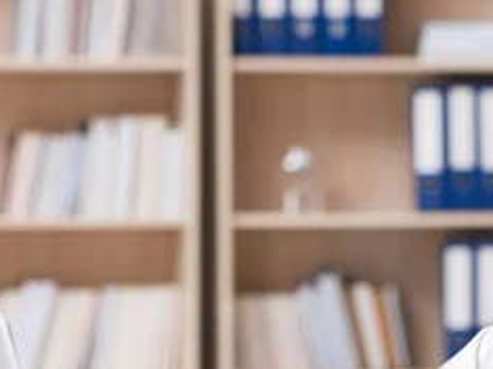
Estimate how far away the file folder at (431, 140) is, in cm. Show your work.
Edge pixels: (427, 85), (429, 210)
Physical size ≈ 32.6 cm
Size in pixels = sqrt((429 - 427)^2 + (210 - 85)^2) = 125 px
Focal length ≈ 2000 px
Depth = focal length * physical size / size in pixels = 2000 * 32.6 / 125 = 521.6 cm
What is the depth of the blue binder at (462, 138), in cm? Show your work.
Edge pixels: (460, 83), (462, 208)
Physical size ≈ 32.6 cm
Size in pixels = sqrt((462 - 460)^2 + (208 - 83)^2) = 125 px
Depth = focal length * physical size / size in pixels = 2000 * 32.6 / 125 = 521.6 cm
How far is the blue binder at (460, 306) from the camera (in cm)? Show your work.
Edge pixels: (456, 241), (459, 351)
Physical size ≈ 29.0 cm
Size in pixels = sqrt((459 - 456)^2 + (351 - 241)^2) = 110 px
Depth = focal length * physical size / size in pixels = 2000 * 29.0 / 110 = 527.3 cm
